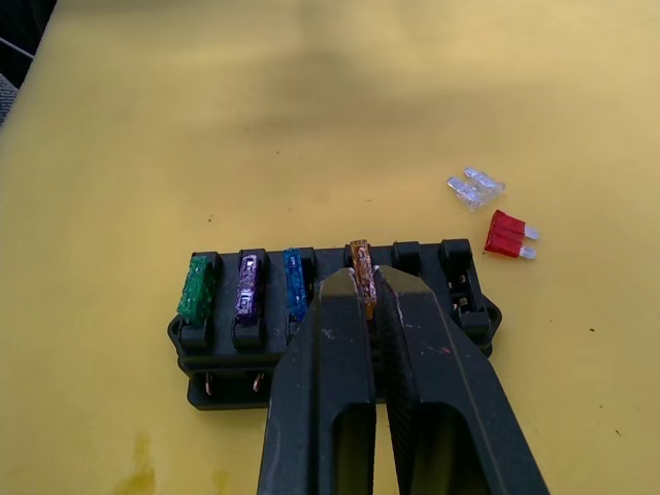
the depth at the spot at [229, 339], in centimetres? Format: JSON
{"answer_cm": 12.1}
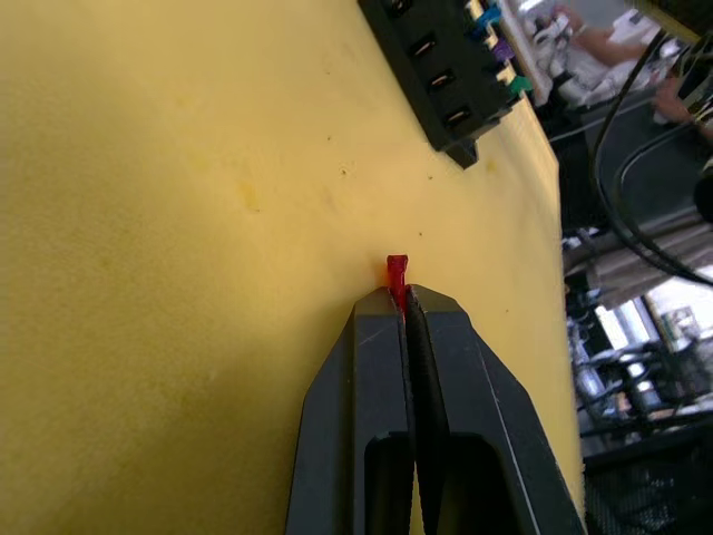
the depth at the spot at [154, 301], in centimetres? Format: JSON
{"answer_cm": 6.6}
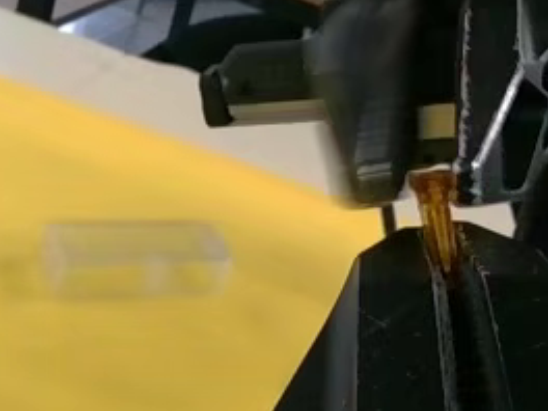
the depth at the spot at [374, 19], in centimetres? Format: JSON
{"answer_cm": 12.2}
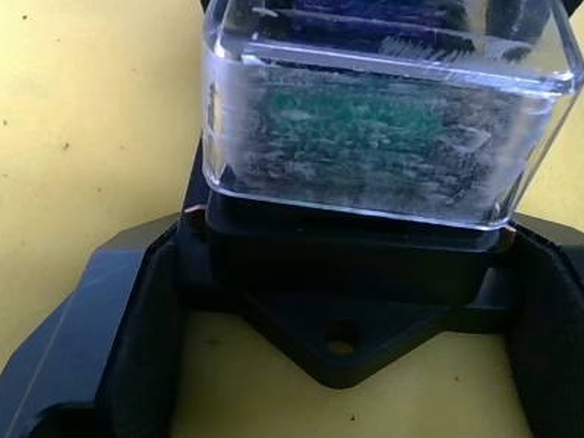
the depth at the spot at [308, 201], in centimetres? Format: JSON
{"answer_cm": 7.1}
